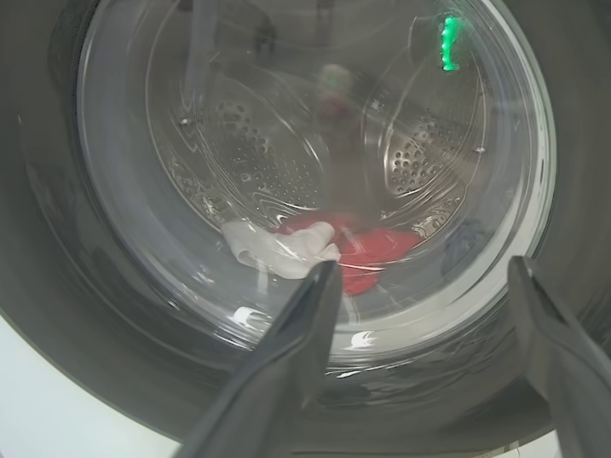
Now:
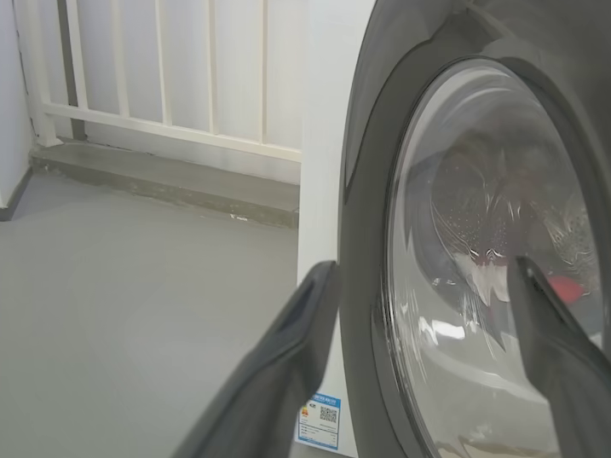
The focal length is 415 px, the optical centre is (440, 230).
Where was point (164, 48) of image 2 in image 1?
out of view
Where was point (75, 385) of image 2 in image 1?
out of view
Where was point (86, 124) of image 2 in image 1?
out of view
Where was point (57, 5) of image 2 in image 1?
out of view
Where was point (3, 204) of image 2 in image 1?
out of view
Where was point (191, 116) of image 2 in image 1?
out of view
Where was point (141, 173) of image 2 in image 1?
out of view
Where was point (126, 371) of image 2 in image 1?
out of view
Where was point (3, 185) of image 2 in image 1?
out of view
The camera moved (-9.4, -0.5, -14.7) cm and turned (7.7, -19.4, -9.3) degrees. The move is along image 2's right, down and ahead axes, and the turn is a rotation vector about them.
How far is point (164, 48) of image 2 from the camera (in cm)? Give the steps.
Same point in image 1: out of view, so can't triangulate
Depth ≈ 140.8 cm
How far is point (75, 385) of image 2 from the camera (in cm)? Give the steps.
Same point in image 1: out of view, so can't triangulate
Depth ≈ 72.1 cm
